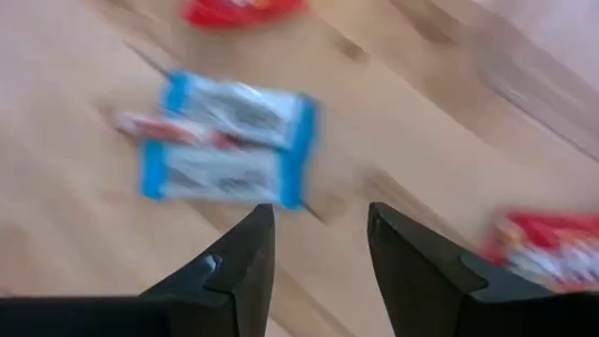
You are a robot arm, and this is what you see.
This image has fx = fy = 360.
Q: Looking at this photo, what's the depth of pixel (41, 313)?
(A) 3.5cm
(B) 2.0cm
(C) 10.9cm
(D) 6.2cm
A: (A) 3.5cm
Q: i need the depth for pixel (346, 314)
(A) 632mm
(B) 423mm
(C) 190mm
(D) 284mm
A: (C) 190mm
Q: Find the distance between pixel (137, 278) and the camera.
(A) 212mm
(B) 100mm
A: (A) 212mm
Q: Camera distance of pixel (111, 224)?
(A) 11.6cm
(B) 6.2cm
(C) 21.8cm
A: (C) 21.8cm
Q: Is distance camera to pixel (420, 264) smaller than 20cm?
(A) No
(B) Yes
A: (B) Yes
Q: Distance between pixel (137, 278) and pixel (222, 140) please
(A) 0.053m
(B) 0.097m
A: (B) 0.097m
